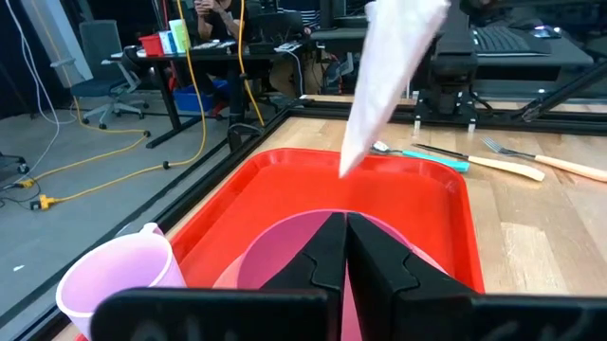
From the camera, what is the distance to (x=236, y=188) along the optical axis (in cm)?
48.9

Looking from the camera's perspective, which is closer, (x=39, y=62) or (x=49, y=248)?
(x=49, y=248)

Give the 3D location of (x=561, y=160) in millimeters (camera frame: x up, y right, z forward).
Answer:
(22, 433, 516)

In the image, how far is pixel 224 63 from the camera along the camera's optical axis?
2901 millimetres

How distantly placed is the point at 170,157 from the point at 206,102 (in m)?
0.837

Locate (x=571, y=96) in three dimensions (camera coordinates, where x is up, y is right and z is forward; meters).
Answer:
(0.149, 0.507, 0.580)

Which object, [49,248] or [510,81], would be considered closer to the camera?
[510,81]

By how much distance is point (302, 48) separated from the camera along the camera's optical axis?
2227 mm

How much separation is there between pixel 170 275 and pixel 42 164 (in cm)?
372.0

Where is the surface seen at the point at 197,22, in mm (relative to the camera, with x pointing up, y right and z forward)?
(1509, -1081, 3030)

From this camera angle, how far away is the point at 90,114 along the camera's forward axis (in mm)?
4093

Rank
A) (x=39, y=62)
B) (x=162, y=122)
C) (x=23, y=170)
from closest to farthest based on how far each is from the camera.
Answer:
1. (x=23, y=170)
2. (x=162, y=122)
3. (x=39, y=62)

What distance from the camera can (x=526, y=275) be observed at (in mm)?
325

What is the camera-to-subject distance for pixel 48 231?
6.860 feet

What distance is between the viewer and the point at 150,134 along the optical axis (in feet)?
11.385

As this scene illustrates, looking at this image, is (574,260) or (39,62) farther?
(39,62)

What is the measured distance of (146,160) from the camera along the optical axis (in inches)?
115.59

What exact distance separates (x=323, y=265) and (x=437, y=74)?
0.656 m

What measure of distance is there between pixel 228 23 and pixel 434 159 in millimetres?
2752

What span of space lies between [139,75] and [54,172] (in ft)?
4.731

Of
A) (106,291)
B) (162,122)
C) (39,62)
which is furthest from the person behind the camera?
(39,62)

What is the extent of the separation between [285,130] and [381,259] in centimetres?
65.1

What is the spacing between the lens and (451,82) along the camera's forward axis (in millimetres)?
637
